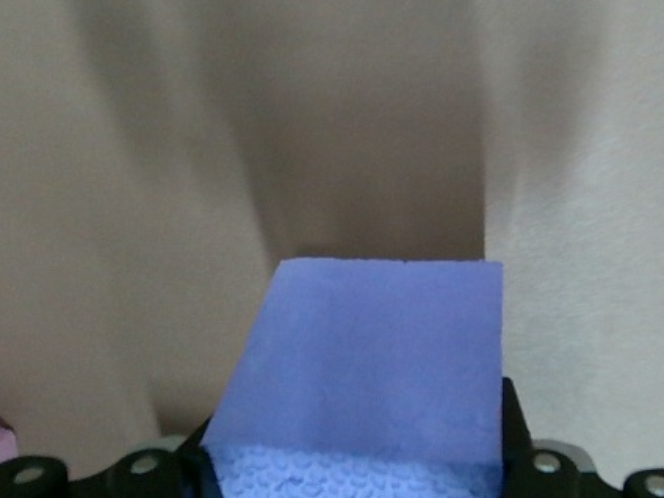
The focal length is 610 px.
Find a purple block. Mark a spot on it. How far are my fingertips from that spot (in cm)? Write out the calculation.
Where the fingertips would meet: at (377, 424), depth ≈ 16.4 cm
Purple block: at (370, 359), depth ≈ 13.2 cm
Ahead = object depth - fingertip depth = 13.2 - 16.4 = -3.2 cm
Right of the fingertips ≈ 0.1 cm
Down from the fingertips ≈ -2.6 cm
Distance = √(ahead² + right² + down²) = √((-3.2)² + 0.1² + (-2.6)²) = 4.1 cm
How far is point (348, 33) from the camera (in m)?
0.17
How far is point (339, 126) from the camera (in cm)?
17.8
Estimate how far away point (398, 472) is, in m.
0.11
